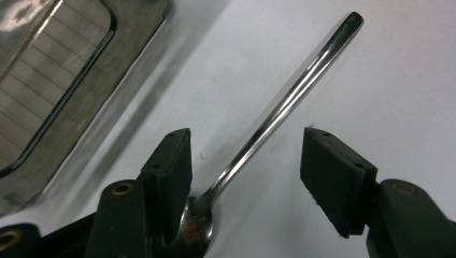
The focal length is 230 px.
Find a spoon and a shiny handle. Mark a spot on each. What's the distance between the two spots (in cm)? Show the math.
Spoon: pixel (188, 245), depth ≈ 12.8 cm
Shiny handle: pixel (351, 26), depth ≈ 13.1 cm
Gap across the image ≈ 15.2 cm
Depth gap = 13.1 - 12.8 = 0.3 cm
Distance = sqrt(gap across the image^2 + depth gap^2) = sqrt(15.2^2 + 0.3^2) = 15.2 cm
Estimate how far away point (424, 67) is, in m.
0.13
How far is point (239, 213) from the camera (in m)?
0.13
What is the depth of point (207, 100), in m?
0.13
